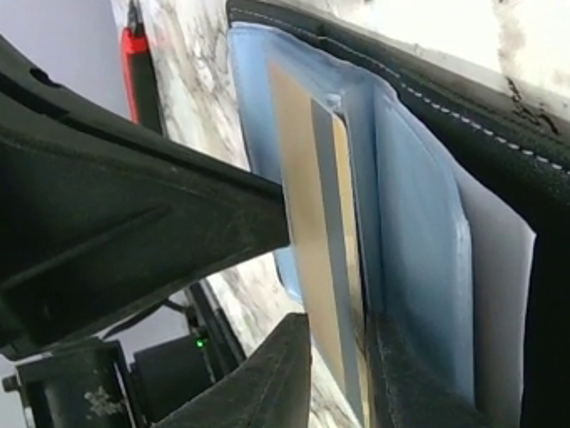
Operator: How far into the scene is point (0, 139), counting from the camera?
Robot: 0.169 m
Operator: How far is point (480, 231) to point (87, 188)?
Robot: 0.119 m
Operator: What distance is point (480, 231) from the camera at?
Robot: 0.095 m
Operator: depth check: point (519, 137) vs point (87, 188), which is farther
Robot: point (87, 188)
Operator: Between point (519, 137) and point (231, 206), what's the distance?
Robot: 0.111 m
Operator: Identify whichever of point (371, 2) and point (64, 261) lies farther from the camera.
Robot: point (64, 261)
